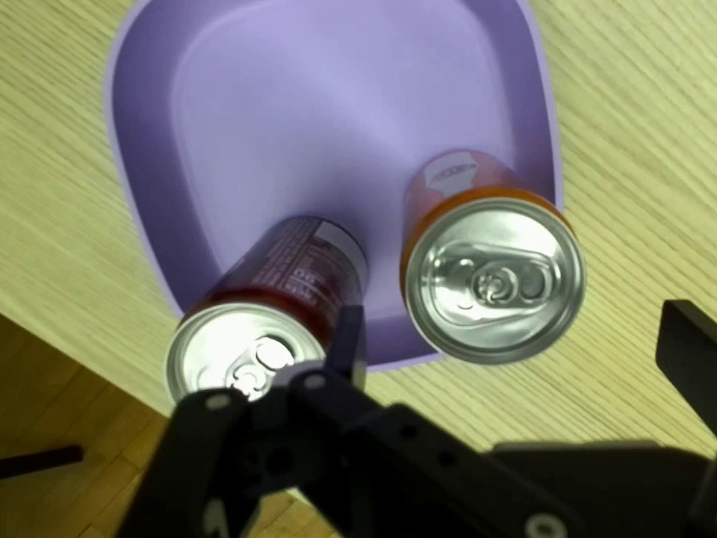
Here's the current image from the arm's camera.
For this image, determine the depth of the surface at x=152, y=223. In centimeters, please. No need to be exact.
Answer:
It's 25 cm away.
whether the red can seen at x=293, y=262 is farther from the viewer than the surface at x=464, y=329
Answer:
Yes.
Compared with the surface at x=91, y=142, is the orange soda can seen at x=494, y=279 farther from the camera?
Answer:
No.
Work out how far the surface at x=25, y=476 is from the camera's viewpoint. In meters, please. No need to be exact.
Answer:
I'd say 1.30 m.
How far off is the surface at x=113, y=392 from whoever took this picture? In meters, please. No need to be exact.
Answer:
1.20 m.
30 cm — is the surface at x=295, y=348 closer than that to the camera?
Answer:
Yes.
